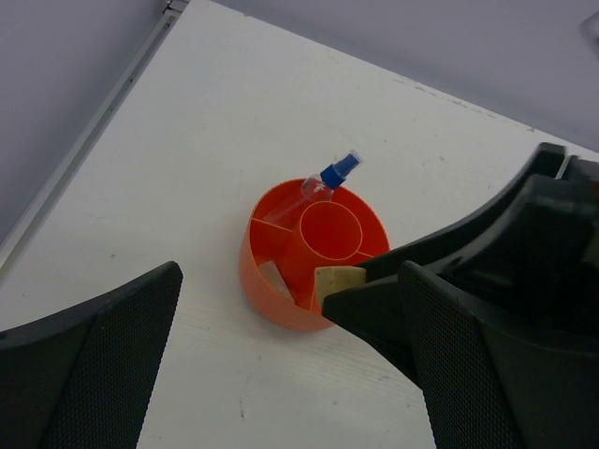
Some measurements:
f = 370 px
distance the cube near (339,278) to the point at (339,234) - 0.18 m
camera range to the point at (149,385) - 0.12 m
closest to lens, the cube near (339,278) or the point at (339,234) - the cube near (339,278)
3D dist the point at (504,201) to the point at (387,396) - 0.31 m
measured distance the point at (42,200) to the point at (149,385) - 0.38 m
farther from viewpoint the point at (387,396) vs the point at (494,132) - the point at (494,132)
